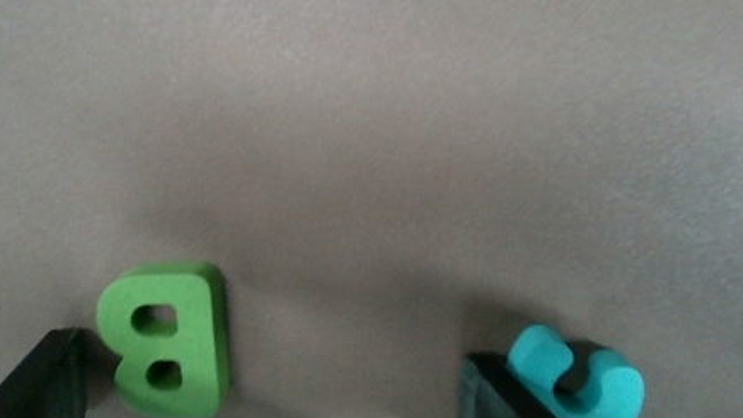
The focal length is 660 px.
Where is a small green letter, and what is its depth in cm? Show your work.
Location: (162, 313)
Edges: (159, 265), (167, 417)
Size in the image = √((167 − 159)² + (417 − 265)²) = 152 px
True size ≈ 3.2 cm
Depth = focal length × true size ÷ size in the image = 660 × 3.2 ÷ 152 = 13.9 cm
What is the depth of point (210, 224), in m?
0.14
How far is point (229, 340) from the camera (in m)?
0.14
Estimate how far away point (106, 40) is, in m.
0.14
